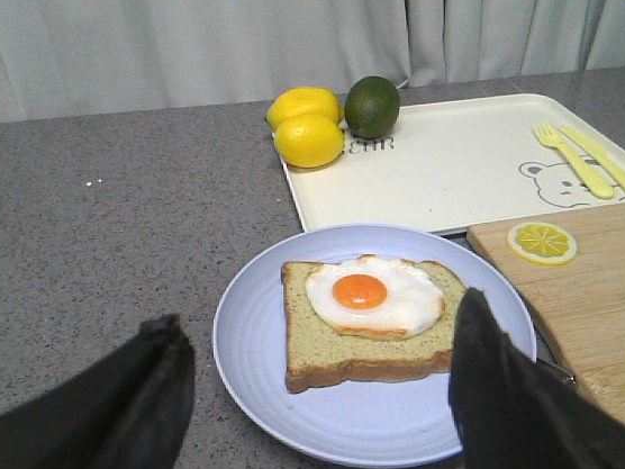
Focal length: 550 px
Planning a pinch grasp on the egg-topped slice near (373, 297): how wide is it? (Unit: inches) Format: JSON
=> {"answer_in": 3.9}
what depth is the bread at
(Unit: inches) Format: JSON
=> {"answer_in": 14.6}
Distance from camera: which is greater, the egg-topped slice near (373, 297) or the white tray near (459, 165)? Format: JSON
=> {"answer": "white tray"}
